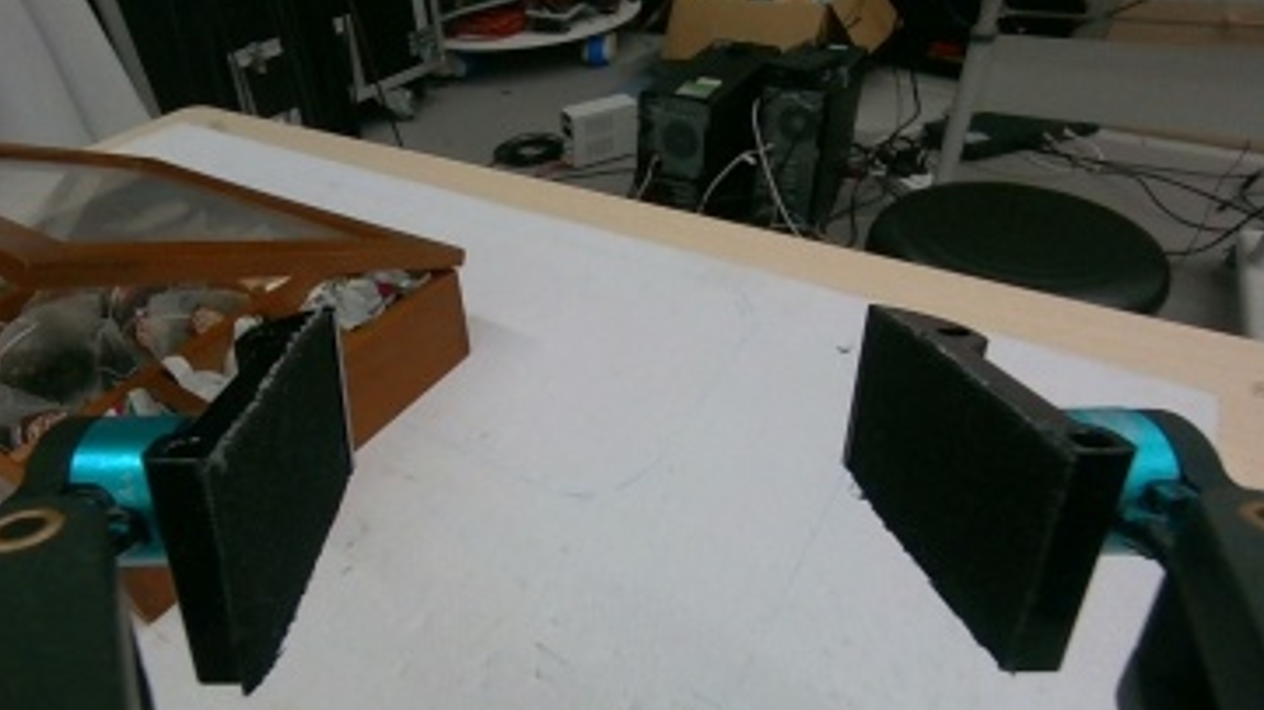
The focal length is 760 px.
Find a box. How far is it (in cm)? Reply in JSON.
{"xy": [852, 22], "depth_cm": 228.3}
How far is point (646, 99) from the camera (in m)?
1.596
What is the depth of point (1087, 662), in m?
0.245
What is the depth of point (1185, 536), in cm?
6.8
